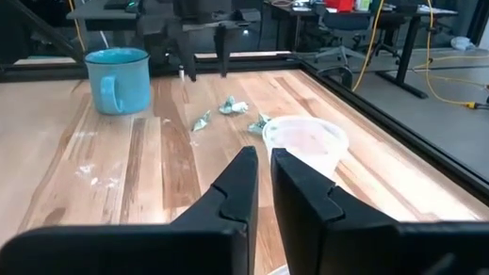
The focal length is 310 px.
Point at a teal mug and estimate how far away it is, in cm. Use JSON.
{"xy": [117, 66], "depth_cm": 48.2}
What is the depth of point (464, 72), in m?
3.496
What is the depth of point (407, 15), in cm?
286.4
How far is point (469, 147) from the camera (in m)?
2.065
